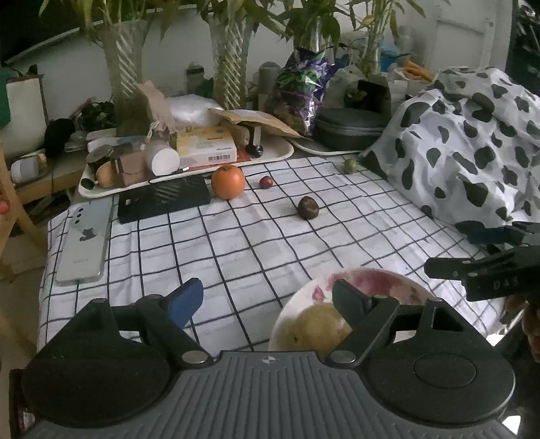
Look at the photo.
[request] In the picture, does the path from the plate near (372,281) to the dark brown fruit near (308,208) go down or up?
(A) down (B) up
[reply] (B) up
[request] In the robot's view, is the dark brown fruit near (308,208) wider than 2 inches?
(A) Yes (B) No
[reply] (B) No
[request] in this photo, which way does the green fruit near (349,165) have to slide to end up at the small red fruit near (265,182): right or left?
(A) left (B) right
[reply] (A) left
[request] So to get the plate near (372,281) to the small red fruit near (265,182), are we moving it closer to the camera or farther from the camera?
(A) farther (B) closer
[reply] (A) farther
[request] With the gripper camera fixed, should the plate near (372,281) be shifted right or left to centre it horizontally?
(A) right (B) left
[reply] (B) left
[request] To be at the plate near (372,281), must the green fruit near (349,165) go farther from the camera or closer to it?
(A) closer (B) farther
[reply] (A) closer
